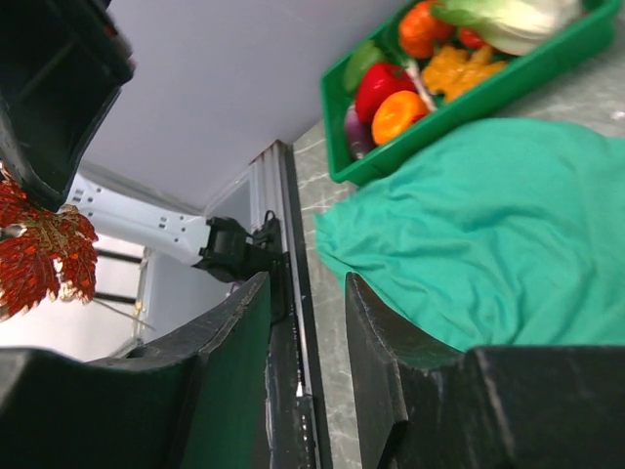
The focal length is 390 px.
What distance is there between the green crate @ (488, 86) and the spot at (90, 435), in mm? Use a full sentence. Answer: The actual distance between the green crate @ (488, 86) and the spot at (90, 435) is close to 480mm.
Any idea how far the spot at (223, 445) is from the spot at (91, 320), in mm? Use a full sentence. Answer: In the real scene, the spot at (223, 445) and the spot at (91, 320) are separated by 2392mm, point to point.
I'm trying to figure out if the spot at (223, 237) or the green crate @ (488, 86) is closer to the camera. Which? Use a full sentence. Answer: Of the two, the spot at (223, 237) and the green crate @ (488, 86), the one nearest the camera is the green crate @ (488, 86).
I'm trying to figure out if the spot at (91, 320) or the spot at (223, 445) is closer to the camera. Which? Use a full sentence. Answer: When the spot at (91, 320) and the spot at (223, 445) are compared by distance to the camera, the closer is the spot at (223, 445).
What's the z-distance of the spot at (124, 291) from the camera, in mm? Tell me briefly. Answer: The depth of the spot at (124, 291) is 1439mm.
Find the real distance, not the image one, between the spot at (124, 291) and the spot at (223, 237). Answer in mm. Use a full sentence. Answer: The real-world distance between the spot at (124, 291) and the spot at (223, 237) is approximately 1069mm.
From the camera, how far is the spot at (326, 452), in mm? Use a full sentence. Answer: Looking through the camera, the spot at (326, 452) is about 475mm away.
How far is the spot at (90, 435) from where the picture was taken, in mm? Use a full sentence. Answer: In this image, the depth of the spot at (90, 435) is roughly 41mm.
